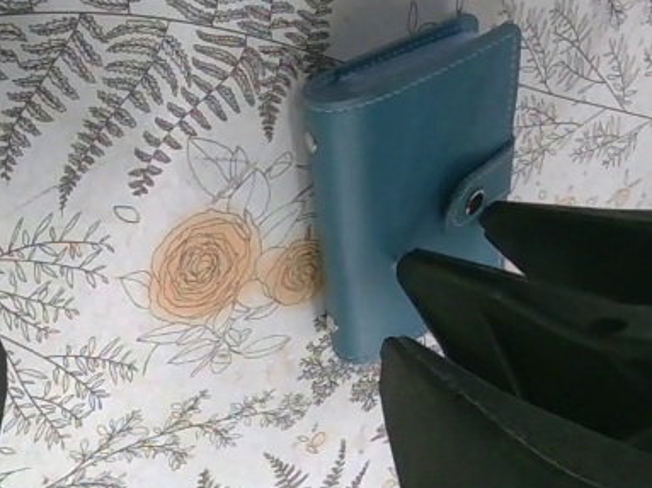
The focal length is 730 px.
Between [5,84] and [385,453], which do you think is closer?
[5,84]

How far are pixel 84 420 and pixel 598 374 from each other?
150 millimetres

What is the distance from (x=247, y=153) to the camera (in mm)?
221

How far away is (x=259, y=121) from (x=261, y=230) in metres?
0.04

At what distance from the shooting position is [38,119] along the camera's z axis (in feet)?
0.57

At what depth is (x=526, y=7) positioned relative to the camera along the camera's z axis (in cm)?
27.0

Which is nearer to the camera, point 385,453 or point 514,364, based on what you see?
point 514,364

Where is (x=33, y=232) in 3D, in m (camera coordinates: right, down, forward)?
(-0.078, -0.003, 0.187)

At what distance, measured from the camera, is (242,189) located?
0.741 ft

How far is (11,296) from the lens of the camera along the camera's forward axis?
19.1cm

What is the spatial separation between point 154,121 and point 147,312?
0.203ft

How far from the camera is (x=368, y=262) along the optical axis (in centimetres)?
24.2

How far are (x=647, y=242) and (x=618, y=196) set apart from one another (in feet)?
0.51

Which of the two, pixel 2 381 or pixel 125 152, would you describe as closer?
pixel 2 381

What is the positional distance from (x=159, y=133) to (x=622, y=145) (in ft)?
0.77

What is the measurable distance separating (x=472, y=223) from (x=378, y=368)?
8.4 centimetres

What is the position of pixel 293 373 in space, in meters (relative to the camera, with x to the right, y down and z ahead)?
(-0.013, 0.050, 0.282)

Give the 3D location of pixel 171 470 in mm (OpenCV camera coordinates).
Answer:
(-57, 84, 264)

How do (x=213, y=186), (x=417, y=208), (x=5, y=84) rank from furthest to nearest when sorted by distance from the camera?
(x=417, y=208) → (x=213, y=186) → (x=5, y=84)

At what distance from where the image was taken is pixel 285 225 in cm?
24.4

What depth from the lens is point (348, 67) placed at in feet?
0.74

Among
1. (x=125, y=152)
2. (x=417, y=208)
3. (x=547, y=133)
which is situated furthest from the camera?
(x=547, y=133)

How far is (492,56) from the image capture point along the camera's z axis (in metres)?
0.23
